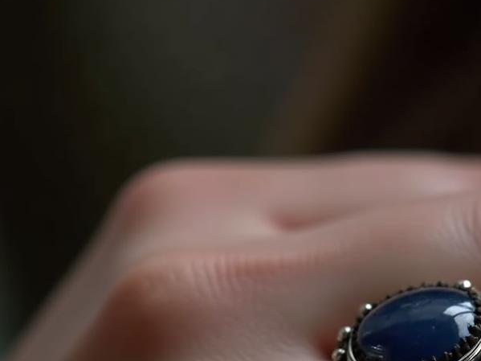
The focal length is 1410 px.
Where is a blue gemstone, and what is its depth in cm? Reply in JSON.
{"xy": [416, 326], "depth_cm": 15.3}
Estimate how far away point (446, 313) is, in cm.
15.3
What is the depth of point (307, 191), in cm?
19.4
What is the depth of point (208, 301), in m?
0.170
